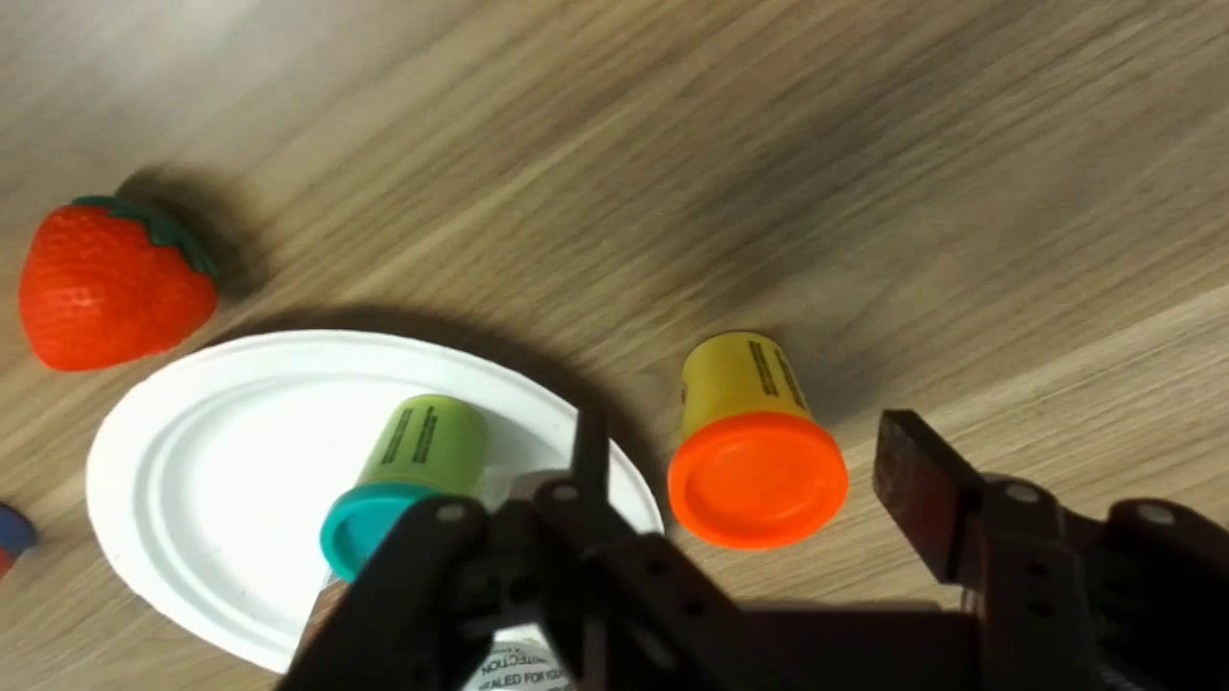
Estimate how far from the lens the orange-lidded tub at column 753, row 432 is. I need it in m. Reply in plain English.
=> Relative to the camera, the orange-lidded tub at column 753, row 432 sits at a depth of 0.191 meters.
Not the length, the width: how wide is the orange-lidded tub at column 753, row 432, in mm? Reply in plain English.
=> To fit around the orange-lidded tub at column 753, row 432, the fingers should spread 43 millimeters.
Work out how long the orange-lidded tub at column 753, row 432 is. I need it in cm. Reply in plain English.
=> The longest measurement of the orange-lidded tub at column 753, row 432 is around 6.8 centimeters.
